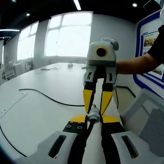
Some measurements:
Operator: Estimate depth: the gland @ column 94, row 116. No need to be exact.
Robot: 10 centimeters
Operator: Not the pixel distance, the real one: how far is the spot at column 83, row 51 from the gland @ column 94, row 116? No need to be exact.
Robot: 238 centimeters
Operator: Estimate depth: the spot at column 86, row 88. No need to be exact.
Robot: 15 centimeters
